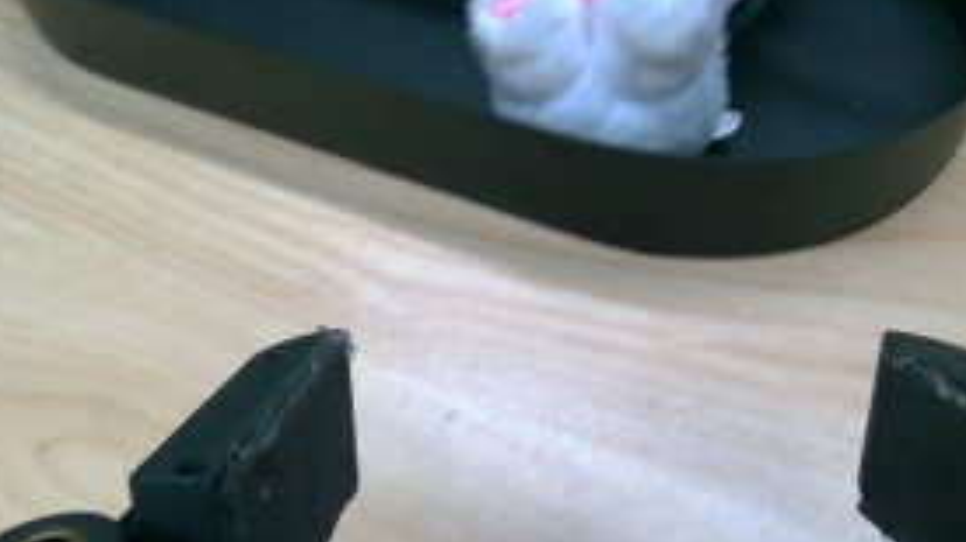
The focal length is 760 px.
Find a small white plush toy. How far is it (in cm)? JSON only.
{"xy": [596, 12], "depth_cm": 14.6}
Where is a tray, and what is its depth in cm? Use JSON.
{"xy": [295, 29], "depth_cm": 22.1}
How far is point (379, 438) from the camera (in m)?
0.150
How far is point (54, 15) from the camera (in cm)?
20.2
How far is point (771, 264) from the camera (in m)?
0.171
